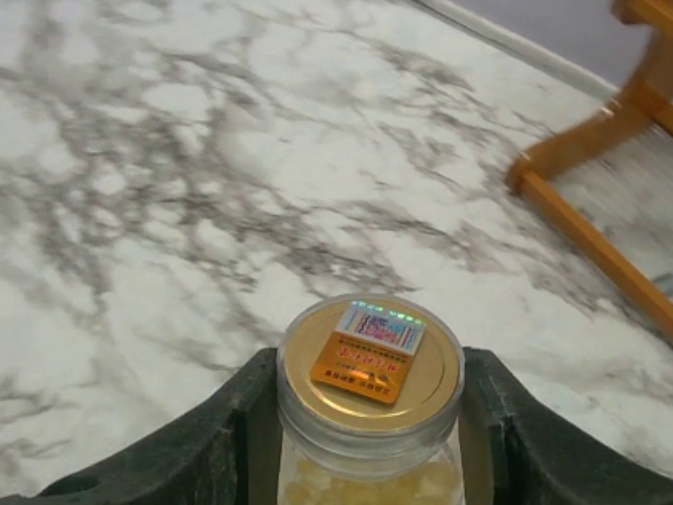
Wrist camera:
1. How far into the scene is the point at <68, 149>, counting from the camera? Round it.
47 centimetres
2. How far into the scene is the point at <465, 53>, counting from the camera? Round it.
58 centimetres
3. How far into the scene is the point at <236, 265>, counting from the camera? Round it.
42 centimetres
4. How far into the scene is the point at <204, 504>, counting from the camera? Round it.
8 centimetres
